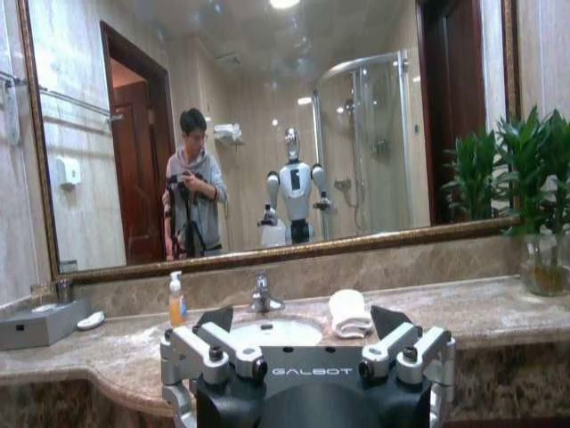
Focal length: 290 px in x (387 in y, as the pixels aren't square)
Point <439, 55> farther than point <52, 35> by? No need to be exact.
0.4 m.
What is the depth value of point <42, 323>? No need to be exact.
1.1 m.
For this photo, is point <193, 144> or point <496, 243> closer to the camera?
Point <496, 243>.
If I'm looking through this camera, how far away is point <240, 203>? No need to be exact.
3.7 m.
From this vantage point, how far off is point <105, 121>? No need to be exact.
1.9 m.
